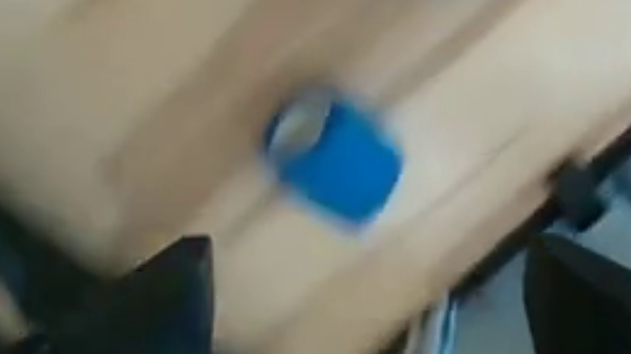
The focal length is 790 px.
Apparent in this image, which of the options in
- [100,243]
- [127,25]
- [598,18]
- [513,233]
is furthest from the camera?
[513,233]

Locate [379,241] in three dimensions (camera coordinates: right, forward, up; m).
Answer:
(0.035, 0.437, -0.035)

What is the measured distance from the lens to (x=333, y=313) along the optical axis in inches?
17.79

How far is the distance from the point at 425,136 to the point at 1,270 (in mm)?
215

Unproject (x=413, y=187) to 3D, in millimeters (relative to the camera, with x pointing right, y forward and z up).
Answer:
(53, 427, -5)

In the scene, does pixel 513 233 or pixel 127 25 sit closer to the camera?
pixel 127 25

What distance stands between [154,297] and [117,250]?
0.973ft

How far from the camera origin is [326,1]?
0.347 meters

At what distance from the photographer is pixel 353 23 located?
0.358 metres

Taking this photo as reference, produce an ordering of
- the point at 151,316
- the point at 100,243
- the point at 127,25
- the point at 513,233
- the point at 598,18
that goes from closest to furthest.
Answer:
1. the point at 151,316
2. the point at 127,25
3. the point at 100,243
4. the point at 598,18
5. the point at 513,233

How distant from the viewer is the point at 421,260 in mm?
459

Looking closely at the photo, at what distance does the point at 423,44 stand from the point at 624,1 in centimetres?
12.4

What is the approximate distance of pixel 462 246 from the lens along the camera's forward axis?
466mm

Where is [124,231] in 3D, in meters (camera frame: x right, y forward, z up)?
(-0.088, 0.366, -0.025)

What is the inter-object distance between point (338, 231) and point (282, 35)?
12.1 centimetres

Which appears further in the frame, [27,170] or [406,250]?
[406,250]

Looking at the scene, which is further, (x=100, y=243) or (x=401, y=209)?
(x=401, y=209)

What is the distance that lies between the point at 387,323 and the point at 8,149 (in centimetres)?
24.8

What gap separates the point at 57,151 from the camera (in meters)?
0.331

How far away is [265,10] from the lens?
0.338 m

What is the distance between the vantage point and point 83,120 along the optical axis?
0.329 m

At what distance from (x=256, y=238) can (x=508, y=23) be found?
168mm

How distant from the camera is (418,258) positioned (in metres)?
0.457
